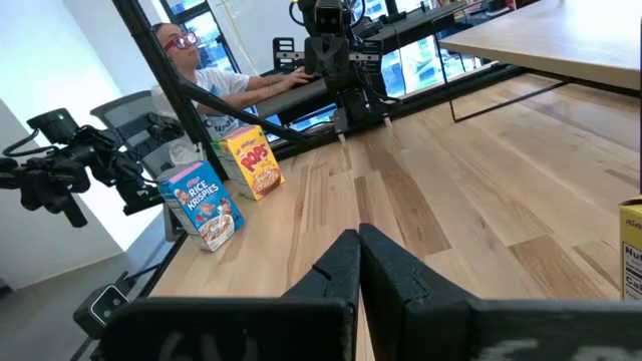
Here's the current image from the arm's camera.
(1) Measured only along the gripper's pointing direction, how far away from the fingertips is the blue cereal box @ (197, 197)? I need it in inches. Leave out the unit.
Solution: 13.6
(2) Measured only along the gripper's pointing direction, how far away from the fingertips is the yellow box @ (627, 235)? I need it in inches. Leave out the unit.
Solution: 1.4
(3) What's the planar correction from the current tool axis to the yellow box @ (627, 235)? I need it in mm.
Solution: right: 130 and down: 21
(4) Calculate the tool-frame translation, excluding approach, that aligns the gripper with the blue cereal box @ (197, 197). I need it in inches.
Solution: left: 8.0 and down: 5.3
